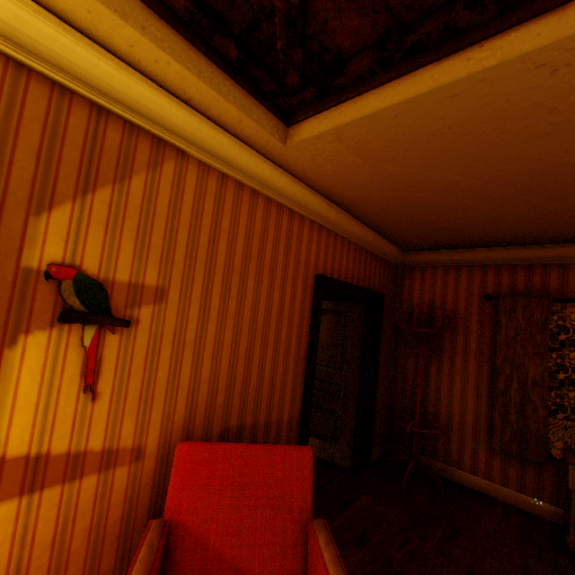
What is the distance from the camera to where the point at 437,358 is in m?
4.23

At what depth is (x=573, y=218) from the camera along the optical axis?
2764 millimetres

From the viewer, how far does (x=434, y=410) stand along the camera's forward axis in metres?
4.17

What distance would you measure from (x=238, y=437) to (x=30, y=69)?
2510 mm

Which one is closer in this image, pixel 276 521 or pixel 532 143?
pixel 276 521

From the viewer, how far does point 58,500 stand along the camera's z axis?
4.67 ft

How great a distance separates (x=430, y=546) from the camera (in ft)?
8.77

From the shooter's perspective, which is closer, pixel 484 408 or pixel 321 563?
pixel 321 563

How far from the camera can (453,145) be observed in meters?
1.87

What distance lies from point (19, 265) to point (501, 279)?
15.9 feet

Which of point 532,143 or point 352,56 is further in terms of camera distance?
point 532,143

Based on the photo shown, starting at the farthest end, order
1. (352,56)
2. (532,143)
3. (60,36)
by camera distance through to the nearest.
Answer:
1. (532,143)
2. (352,56)
3. (60,36)

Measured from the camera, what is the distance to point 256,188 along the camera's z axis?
2.31m

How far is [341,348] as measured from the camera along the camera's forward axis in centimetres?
420

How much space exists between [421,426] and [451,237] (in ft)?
9.03

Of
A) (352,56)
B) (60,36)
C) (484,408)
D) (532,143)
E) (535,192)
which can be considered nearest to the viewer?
(60,36)

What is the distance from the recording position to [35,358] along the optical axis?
4.41 feet

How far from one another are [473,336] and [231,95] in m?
4.13

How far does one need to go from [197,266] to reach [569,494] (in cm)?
408

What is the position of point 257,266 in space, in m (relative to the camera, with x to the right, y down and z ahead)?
(-0.25, -0.18, 2.39)

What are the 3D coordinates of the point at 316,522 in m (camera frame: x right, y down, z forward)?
(0.16, 1.30, 1.59)

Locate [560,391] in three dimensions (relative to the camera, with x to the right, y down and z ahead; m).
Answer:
(34.71, 13.21, 36.59)

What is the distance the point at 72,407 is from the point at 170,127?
165cm
